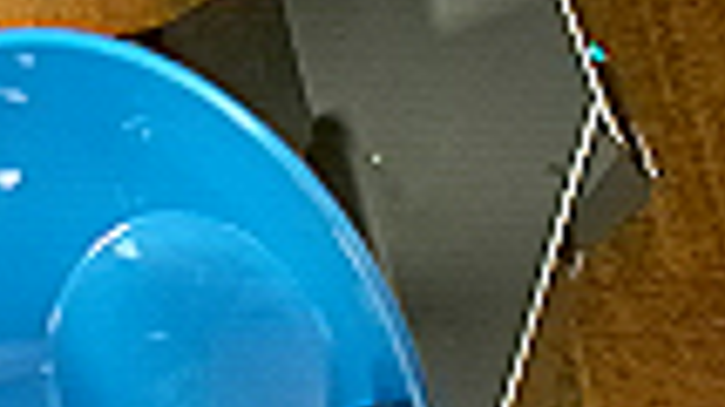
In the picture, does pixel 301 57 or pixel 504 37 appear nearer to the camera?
pixel 504 37

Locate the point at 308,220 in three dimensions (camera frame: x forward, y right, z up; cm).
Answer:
(13.1, -1.2, -0.4)

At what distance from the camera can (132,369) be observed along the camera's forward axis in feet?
0.584

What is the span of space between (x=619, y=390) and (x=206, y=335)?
0.687 m

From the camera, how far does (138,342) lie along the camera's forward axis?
178mm

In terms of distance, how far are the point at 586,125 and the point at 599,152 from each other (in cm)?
2.3

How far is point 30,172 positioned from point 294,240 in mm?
76

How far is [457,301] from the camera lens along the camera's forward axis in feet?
1.614

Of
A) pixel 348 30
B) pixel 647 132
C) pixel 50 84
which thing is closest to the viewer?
pixel 50 84

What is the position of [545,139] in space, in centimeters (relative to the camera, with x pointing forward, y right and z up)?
(47.0, 13.4, 4.9)

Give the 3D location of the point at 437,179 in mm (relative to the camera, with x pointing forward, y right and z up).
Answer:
(502, 59, 20)

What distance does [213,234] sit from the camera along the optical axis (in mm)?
171

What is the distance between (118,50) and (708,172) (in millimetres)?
706

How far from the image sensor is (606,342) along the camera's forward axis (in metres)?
0.746

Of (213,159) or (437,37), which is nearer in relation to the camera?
(213,159)

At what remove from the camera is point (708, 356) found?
0.712 metres

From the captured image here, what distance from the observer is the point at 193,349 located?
0.172m

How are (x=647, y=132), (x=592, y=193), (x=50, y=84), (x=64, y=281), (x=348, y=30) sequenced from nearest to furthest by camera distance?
(x=50, y=84)
(x=64, y=281)
(x=592, y=193)
(x=348, y=30)
(x=647, y=132)

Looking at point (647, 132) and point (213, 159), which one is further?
point (647, 132)

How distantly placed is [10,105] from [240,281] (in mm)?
74

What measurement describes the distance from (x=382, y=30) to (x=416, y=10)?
3.3 cm

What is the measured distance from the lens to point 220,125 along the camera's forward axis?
12.7cm

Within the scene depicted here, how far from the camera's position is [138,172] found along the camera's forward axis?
0.524 feet
